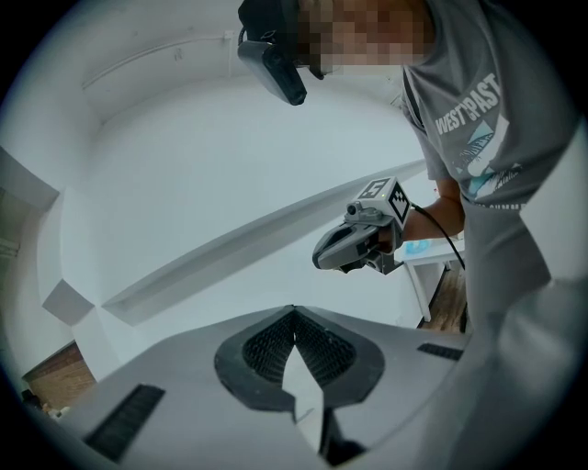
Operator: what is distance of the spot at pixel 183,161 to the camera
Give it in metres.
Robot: 0.45 m
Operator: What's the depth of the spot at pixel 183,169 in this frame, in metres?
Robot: 0.46 m
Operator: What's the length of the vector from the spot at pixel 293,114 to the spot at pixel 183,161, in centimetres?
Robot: 61 cm
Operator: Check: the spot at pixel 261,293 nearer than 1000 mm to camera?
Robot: yes
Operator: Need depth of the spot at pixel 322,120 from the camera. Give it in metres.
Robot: 0.68 m
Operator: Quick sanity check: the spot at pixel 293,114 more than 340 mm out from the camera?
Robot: yes
